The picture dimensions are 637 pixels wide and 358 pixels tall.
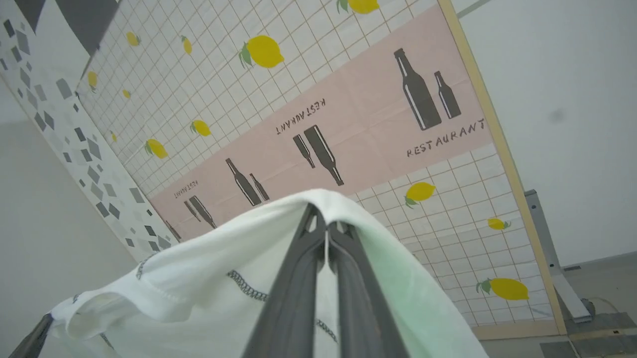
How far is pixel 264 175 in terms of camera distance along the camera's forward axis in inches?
30.34

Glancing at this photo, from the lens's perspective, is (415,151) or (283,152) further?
(283,152)

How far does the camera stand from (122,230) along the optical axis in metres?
1.196

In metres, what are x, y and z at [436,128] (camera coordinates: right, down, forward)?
(0.264, -0.112, 0.552)

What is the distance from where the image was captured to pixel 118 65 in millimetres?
713

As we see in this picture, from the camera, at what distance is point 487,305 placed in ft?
2.213

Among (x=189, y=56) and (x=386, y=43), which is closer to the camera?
(x=386, y=43)

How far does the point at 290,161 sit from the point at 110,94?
642mm

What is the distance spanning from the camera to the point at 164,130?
32.93 inches

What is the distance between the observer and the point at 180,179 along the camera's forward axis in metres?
0.916

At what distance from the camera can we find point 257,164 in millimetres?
764

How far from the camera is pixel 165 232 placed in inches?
42.90

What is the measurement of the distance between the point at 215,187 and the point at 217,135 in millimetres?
195

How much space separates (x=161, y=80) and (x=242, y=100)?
258mm

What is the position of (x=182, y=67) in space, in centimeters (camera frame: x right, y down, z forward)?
(-38.7, -31.4, 68.2)

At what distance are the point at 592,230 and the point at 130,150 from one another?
148.9 cm

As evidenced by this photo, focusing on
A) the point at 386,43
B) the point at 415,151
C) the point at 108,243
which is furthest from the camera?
the point at 108,243

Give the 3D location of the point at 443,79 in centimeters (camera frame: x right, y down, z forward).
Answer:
(26.2, -20.8, 51.3)

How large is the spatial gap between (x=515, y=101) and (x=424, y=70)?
21.3 cm

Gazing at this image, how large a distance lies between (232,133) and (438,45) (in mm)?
589

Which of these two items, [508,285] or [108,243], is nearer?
[508,285]

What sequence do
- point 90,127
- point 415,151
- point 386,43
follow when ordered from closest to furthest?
point 386,43, point 415,151, point 90,127

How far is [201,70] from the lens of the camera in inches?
26.18
